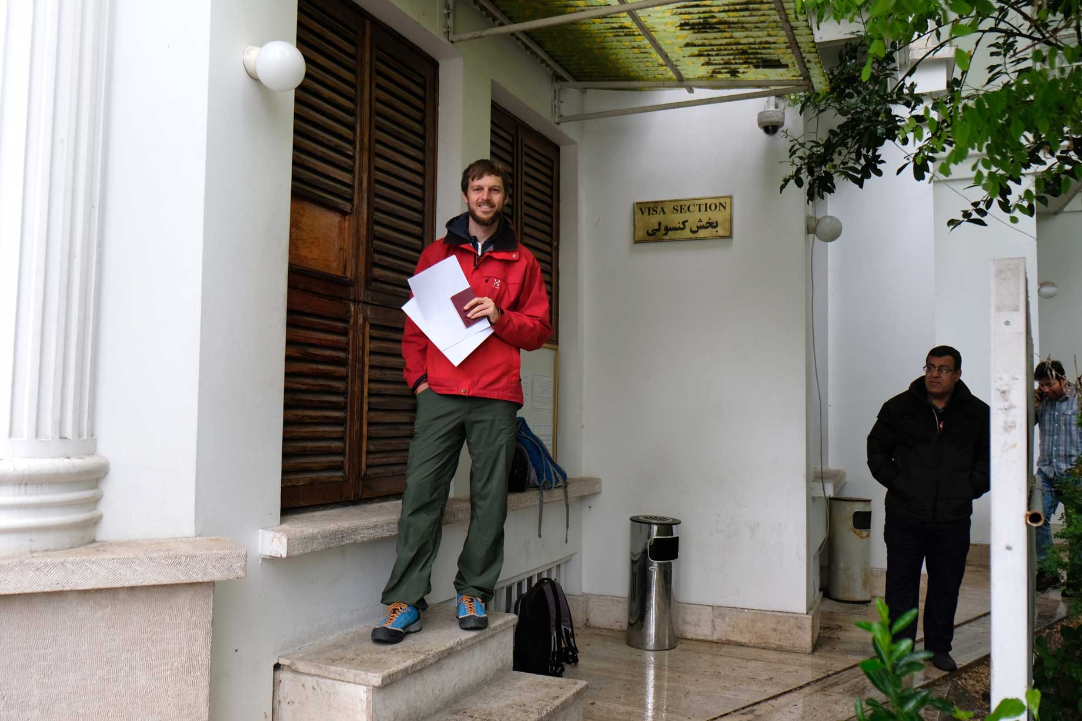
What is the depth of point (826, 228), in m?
5.594
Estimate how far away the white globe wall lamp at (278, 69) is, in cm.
293.0
